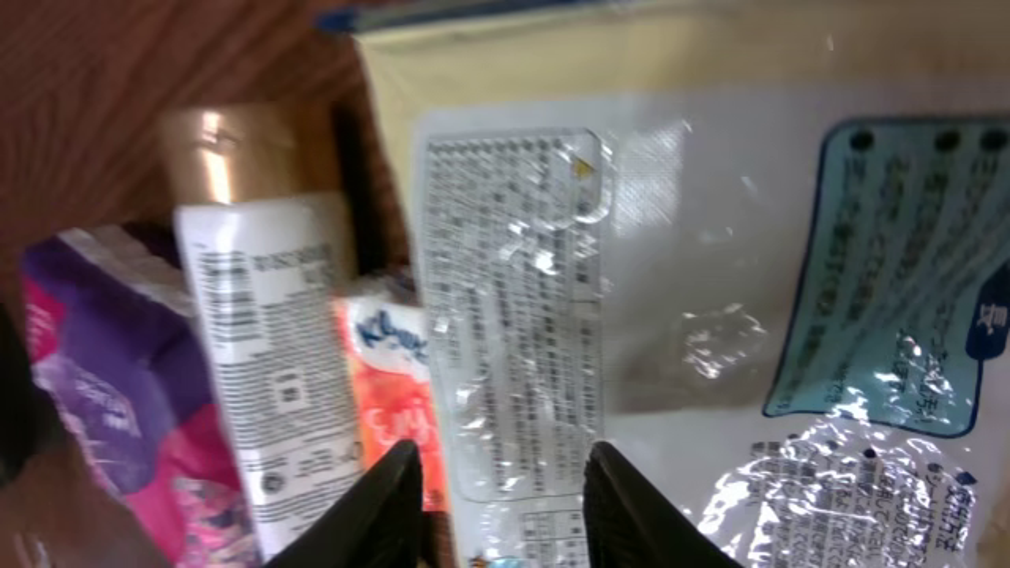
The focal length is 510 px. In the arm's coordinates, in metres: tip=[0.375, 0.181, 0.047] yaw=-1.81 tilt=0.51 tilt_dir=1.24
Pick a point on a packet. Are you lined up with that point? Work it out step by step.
Packet: at (703, 174)
Going straight down, the gripper lands at: (568, 383)
Gap right in the picture ≈ 0.022 m
Gap up in the picture ≈ 0.050 m
Picture right, in the arm's axes = (cos(yaw), sin(yaw)) = (cos(-1.81), sin(-1.81)) = (-0.237, -0.972)
Picture up, in the arm's axes = (-sin(yaw), cos(yaw)) = (0.972, -0.237)
Move = gap right · picture right + gap up · picture up = 0.022 · (-0.237, -0.972) + 0.050 · (0.972, -0.237) = (0.043, -0.033) m
Target = tip + move = (0.375, 0.181) + (0.043, -0.033) = (0.418, 0.148) m
Distance to move = √(0.043² + (-0.033)²) = 0.054 m
Lined up (within 0.02 m)? 0.054 ≥ 0.02, so no
